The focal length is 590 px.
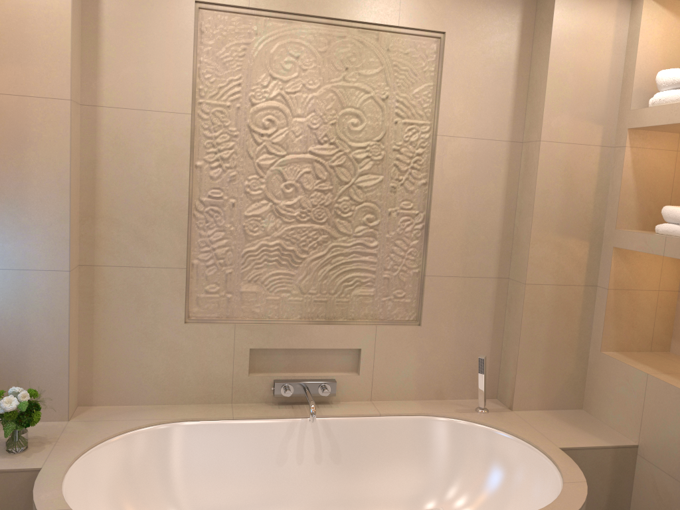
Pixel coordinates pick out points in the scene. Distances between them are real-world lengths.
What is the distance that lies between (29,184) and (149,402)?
1016 mm

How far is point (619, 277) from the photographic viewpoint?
268 cm

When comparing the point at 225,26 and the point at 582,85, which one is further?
the point at 582,85

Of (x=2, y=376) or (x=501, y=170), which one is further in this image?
(x=501, y=170)

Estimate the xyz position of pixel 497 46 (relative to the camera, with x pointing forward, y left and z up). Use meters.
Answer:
(2.65, -0.71, 0.94)

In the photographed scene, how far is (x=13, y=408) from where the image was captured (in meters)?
1.99

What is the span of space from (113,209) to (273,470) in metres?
1.26

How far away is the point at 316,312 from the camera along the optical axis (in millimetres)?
2661

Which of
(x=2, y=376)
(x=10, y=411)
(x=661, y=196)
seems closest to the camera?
(x=10, y=411)

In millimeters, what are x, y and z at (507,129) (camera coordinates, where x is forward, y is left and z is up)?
(2709, -771, 576)

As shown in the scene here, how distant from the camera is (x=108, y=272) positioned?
7.95 feet

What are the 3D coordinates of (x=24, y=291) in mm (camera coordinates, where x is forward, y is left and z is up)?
(2226, 1191, -139)

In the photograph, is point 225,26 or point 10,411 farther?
point 225,26

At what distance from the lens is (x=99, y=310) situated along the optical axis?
2438 mm

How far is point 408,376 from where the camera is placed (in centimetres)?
277

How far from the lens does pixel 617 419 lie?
8.46 feet

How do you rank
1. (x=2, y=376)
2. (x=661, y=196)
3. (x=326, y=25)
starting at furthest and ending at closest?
1. (x=661, y=196)
2. (x=326, y=25)
3. (x=2, y=376)

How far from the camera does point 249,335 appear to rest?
2585mm

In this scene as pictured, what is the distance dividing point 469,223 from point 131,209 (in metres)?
1.49

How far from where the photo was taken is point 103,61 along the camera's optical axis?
2.31 m

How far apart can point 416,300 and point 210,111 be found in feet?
4.08

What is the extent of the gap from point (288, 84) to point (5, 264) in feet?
4.31

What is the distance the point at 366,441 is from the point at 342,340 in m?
0.45
